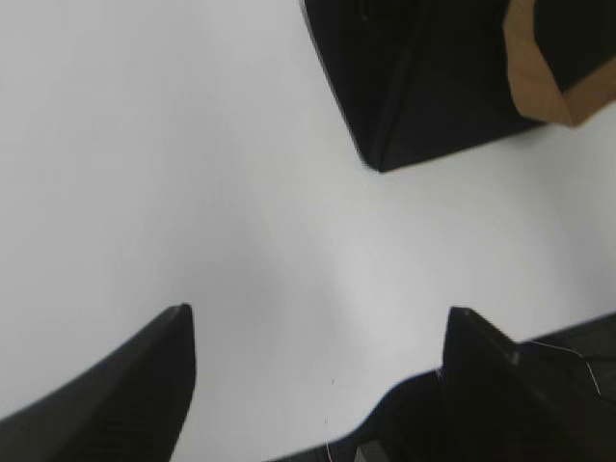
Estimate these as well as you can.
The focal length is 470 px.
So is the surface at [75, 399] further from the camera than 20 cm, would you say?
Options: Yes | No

No

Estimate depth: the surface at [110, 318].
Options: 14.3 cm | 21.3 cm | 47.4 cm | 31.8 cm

31.8 cm

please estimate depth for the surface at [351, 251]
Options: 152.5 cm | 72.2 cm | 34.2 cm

34.2 cm

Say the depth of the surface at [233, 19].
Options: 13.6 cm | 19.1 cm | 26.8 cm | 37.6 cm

37.6 cm

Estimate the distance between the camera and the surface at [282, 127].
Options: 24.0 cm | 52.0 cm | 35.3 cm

35.3 cm

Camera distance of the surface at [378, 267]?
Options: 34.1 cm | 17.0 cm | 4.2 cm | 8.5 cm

34.1 cm

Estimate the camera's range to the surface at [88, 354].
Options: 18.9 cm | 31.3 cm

31.3 cm

